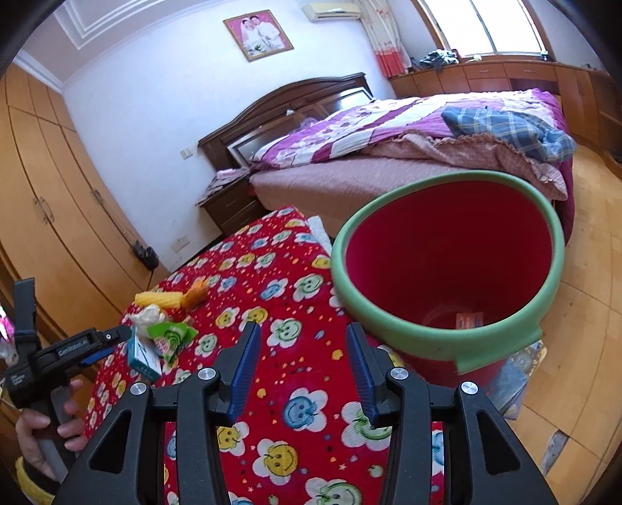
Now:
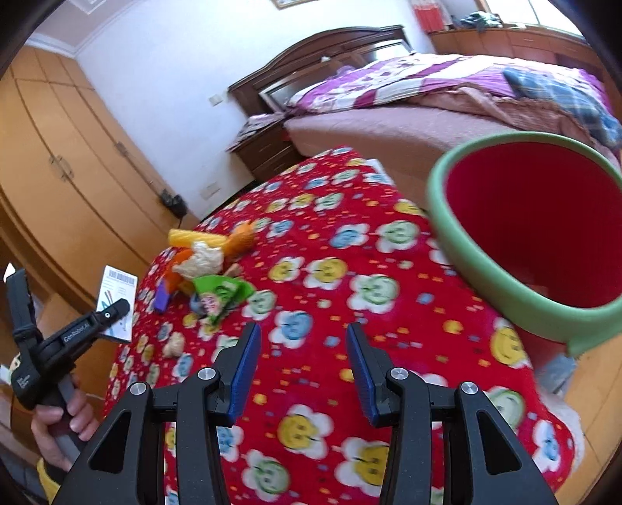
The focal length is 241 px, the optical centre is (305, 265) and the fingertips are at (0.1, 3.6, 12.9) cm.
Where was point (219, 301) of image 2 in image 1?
[169, 343]
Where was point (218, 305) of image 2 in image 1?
[168, 347]
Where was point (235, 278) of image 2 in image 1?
[187, 325]
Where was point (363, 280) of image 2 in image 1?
[278, 323]
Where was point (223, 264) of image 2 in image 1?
[182, 313]
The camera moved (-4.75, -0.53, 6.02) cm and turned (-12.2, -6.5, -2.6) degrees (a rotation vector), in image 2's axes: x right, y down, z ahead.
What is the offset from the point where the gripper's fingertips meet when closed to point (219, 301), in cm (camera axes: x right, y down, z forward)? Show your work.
Same point in image 1: (169, 343)
Lens distortion: too large to triangulate
Depth ≈ 24.6 cm
Right of the camera ≈ -9.3 cm
Down from the camera ≈ 3.9 cm
Offset = (right, down, depth) - fingertips = (-9.3, 3.9, 24.6) - (0.1, 3.6, 12.9) = (-9.4, 0.3, 11.7) cm
If I closed now, would that point be between the fingertips? no
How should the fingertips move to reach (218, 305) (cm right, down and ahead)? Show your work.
Same point in image 1: (168, 347)
Lens distortion: too large to triangulate
Depth ≈ 24.4 cm
Right of the camera ≈ -9.4 cm
Down from the camera ≈ 4.3 cm
Offset = (right, down, depth) - fingertips = (-9.4, 4.3, 24.4) - (0.1, 3.6, 12.9) = (-9.5, 0.7, 11.5) cm
If I closed now, would that point be between the fingertips? no
